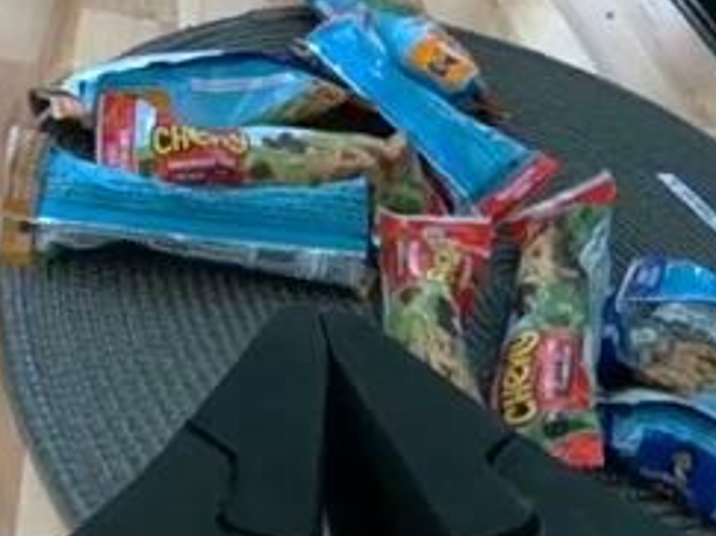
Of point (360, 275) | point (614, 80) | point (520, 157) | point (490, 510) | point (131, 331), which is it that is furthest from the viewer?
point (614, 80)

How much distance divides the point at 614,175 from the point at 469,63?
81 mm

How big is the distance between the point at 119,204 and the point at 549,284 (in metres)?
0.138

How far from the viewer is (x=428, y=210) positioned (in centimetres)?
34.8

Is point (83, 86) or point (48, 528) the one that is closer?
point (48, 528)

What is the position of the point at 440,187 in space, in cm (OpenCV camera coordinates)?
(3.0, -3.1, 36.3)

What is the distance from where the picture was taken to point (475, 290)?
31.5 centimetres

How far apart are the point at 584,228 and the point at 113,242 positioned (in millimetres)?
162

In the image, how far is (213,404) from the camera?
0.078 meters

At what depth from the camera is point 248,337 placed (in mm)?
293

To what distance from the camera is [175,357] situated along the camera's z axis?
278 mm

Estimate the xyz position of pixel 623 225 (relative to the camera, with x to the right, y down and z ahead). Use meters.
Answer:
(0.106, -0.018, 0.404)

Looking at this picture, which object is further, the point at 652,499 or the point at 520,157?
the point at 520,157

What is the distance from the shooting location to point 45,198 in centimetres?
27.9

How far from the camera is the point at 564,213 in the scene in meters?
0.346

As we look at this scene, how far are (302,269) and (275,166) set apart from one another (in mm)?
38

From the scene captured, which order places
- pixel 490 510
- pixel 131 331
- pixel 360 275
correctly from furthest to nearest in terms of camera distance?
pixel 360 275 → pixel 131 331 → pixel 490 510

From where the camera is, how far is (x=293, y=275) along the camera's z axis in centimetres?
30.6

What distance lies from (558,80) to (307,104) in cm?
16.8

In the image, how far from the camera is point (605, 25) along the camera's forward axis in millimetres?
556

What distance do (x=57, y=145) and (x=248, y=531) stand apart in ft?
0.898

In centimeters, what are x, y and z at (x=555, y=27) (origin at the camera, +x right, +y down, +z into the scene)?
(10.7, -13.3, 53.2)
